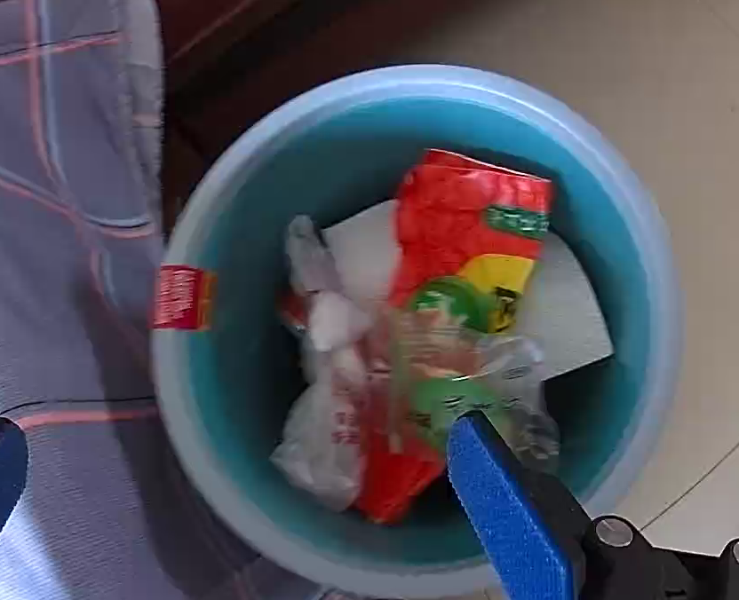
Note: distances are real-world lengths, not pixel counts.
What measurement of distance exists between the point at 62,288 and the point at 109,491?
0.386ft

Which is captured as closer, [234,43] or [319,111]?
[319,111]

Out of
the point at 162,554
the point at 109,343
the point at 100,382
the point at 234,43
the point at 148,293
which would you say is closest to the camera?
the point at 162,554

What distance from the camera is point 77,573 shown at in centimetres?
17.0

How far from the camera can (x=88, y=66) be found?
13.96 inches

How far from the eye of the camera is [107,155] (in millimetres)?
374

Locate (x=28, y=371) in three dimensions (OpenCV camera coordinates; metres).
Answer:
(-0.147, 0.034, 0.204)

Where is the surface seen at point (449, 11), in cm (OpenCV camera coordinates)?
(11.7, -35.0, 61.0)

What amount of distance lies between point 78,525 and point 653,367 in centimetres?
24.1

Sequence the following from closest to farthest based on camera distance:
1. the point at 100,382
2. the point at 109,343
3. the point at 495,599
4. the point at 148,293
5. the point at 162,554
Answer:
the point at 162,554, the point at 100,382, the point at 109,343, the point at 148,293, the point at 495,599

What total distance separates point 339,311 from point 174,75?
0.880 feet

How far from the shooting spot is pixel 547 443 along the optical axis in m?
0.23

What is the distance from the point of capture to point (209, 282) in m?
0.26

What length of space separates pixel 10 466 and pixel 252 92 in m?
0.52

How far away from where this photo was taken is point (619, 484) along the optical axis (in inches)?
7.58

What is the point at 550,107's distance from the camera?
23.0cm

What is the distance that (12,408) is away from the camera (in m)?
0.19

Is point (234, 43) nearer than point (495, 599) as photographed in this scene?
Yes

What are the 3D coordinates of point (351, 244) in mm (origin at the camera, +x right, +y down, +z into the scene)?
(-11, -33, 323)

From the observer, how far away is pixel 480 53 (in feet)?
2.37

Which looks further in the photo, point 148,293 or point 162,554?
point 148,293

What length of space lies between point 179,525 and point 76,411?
0.254 feet

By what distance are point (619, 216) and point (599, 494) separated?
0.383 feet
